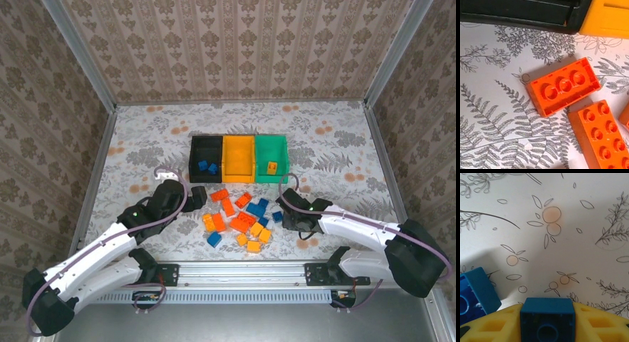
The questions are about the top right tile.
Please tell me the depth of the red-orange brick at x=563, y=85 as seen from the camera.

9.8 in.

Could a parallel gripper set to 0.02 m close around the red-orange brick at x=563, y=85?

Nope.

